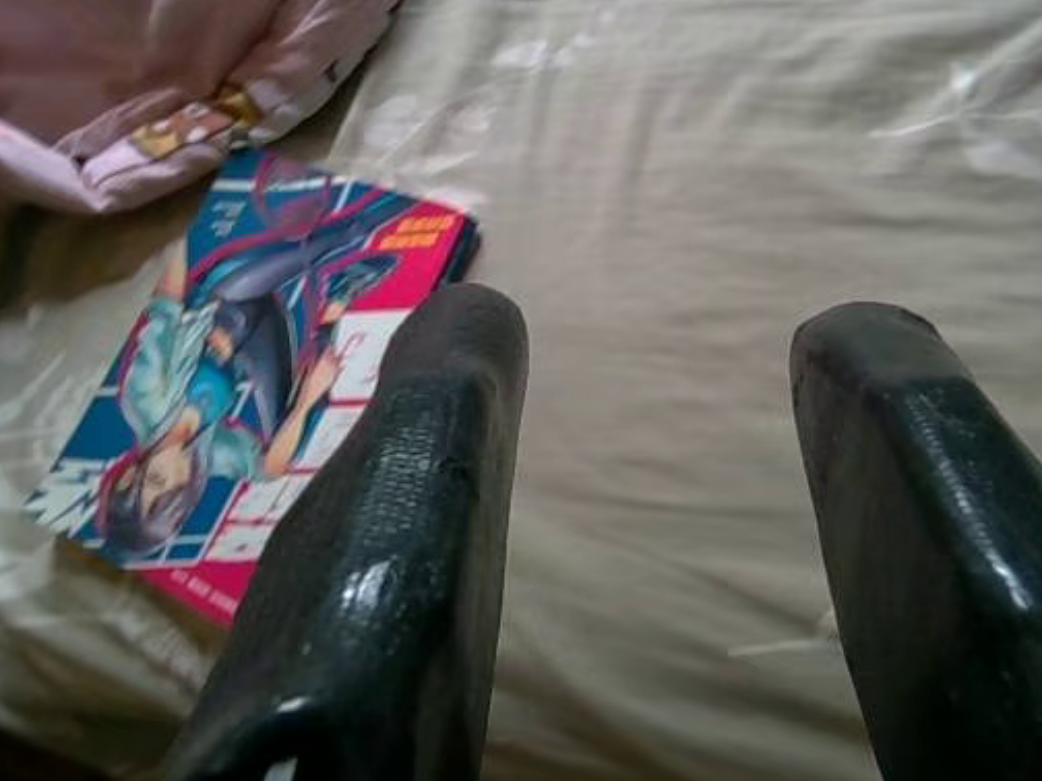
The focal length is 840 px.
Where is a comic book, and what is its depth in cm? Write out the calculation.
Location: (247, 387)
Edges: (130, 569), (366, 182)
Apparent size = sqrt((366 - 130)^2 + (569 - 182)^2) = 453 px
True size: about 20.4 cm
Depth = focal length * true size / apparent size = 840 * 20.4 / 453 = 37.8 cm
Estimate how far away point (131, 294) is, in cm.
42.9
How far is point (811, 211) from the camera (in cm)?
35.6
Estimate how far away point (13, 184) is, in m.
0.42
